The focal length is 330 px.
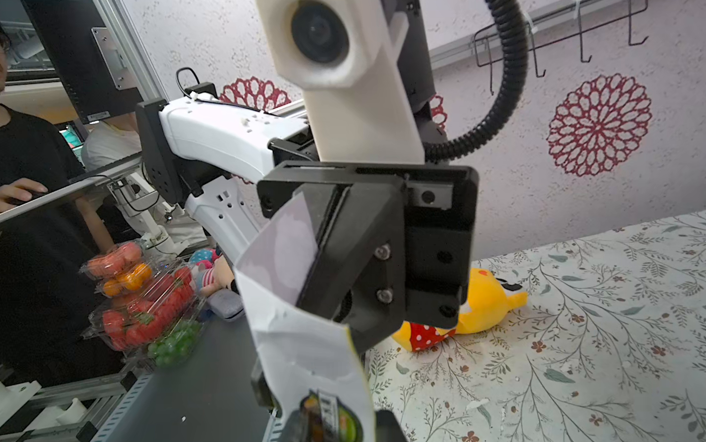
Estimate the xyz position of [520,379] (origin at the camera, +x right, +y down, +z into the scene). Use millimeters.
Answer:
(216, 193, 431)

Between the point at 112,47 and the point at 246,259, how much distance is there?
87.7 cm

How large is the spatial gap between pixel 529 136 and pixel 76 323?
1120 mm

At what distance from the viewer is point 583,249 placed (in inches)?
24.20

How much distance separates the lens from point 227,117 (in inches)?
12.65

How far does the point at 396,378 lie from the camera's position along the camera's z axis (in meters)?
0.491

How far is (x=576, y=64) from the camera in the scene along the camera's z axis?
0.607 m

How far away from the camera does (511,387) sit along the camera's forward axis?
426 mm

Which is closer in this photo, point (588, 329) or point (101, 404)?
point (588, 329)

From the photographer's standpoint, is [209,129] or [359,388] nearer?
[359,388]

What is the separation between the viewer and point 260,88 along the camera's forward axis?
664 mm

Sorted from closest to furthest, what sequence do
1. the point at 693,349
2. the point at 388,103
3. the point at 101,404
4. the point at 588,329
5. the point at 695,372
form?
the point at 388,103
the point at 695,372
the point at 693,349
the point at 588,329
the point at 101,404

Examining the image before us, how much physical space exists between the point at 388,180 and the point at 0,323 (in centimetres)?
107.8

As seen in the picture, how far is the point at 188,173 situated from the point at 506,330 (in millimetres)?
490

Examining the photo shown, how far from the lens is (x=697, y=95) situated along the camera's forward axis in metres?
0.613

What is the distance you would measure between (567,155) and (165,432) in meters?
0.869

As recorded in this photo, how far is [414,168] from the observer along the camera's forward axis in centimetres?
14.5

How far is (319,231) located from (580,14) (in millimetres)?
647

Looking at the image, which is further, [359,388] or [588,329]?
[588,329]

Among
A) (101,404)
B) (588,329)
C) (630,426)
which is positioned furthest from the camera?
(101,404)

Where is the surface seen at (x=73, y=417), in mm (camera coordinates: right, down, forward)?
(-563, 369, 633)

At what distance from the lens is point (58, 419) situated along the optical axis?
25.03 inches

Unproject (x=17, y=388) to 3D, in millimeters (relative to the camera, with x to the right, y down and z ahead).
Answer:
(-781, 364, 728)
